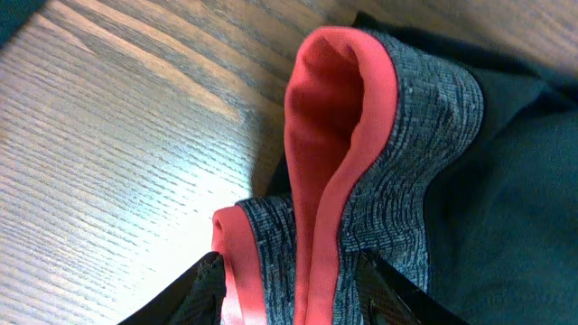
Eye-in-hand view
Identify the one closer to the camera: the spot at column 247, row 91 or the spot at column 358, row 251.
The spot at column 358, row 251.
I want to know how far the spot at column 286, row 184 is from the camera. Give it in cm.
14.4 cm.
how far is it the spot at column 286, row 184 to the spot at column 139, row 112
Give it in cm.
7.8 cm.
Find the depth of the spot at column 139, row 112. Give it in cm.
13.9 cm.
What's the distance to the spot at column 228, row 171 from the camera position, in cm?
14.6 cm.
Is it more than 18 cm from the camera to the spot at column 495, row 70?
No.
